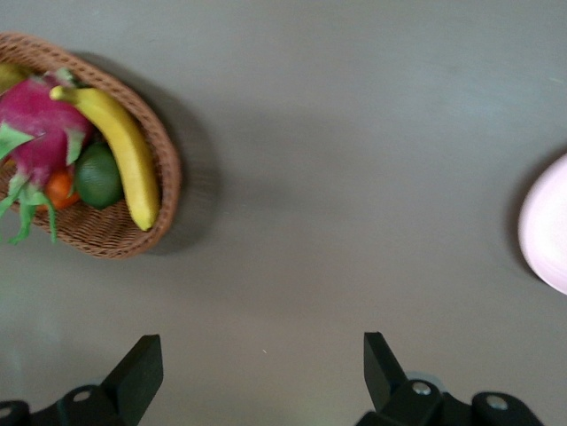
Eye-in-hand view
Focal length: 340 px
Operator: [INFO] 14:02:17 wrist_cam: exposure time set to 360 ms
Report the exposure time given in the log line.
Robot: 360 ms
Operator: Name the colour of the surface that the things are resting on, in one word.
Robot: Gray
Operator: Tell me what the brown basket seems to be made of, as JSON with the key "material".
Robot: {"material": "wicker"}
Operator: to point at the avocado at pixel (98, 176) how must the gripper move in left right and up down
[inches] Answer in a sentence.
Robot: Adjust 9.0 inches left and 3.0 inches up.
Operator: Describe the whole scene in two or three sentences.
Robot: A woven brown basket holding a banana, a pink dragon fruit and other fruit sits at the upper left of a plain gray surface. Part of a pale pink, rounded object shows at the right edge. Two black gripper fingers reach in from the bottom of the view.
